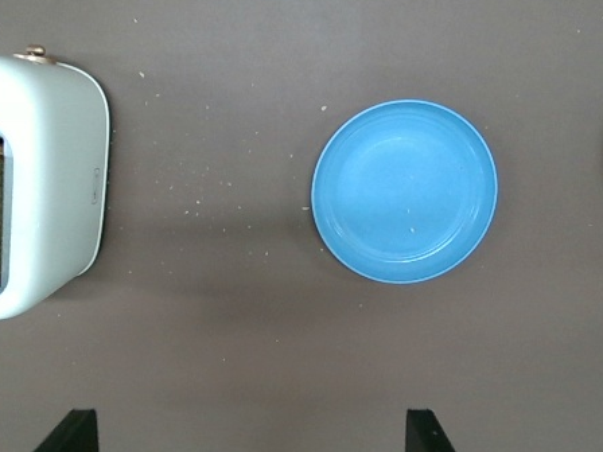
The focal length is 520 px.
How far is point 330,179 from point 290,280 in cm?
12.7

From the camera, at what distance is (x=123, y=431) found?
64.2cm

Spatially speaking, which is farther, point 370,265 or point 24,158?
point 370,265

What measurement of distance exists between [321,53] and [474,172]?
0.21 meters

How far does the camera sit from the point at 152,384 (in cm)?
62.9

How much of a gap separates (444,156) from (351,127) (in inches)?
4.22

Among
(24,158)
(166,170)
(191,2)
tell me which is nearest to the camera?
(24,158)

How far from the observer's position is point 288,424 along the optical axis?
0.65m

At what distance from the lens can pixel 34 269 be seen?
434 millimetres

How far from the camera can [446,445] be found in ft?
0.42

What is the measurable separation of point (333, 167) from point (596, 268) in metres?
0.33

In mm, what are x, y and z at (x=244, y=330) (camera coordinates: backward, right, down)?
(-616, -68, 123)

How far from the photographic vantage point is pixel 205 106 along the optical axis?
0.56 metres

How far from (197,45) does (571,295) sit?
510 mm

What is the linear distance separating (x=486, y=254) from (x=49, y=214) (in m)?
0.46

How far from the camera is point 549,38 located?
552 millimetres

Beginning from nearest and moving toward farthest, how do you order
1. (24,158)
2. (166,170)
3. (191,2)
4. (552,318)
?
(24,158) → (191,2) → (166,170) → (552,318)

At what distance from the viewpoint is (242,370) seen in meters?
0.63

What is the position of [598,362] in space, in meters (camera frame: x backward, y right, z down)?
(-0.637, 0.359, 0.165)

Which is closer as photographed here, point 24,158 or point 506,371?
point 24,158

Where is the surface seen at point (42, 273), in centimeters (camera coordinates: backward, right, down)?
(-44.5, -22.5, 4.1)

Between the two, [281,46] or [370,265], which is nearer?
[281,46]

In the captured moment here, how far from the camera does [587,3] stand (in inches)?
21.47
